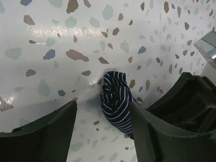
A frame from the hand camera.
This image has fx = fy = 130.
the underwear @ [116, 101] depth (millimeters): 179
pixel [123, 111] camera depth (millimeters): 174
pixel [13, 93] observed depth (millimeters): 142
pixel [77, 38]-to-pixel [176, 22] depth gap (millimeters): 96
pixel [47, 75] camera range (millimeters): 157
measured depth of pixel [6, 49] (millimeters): 132
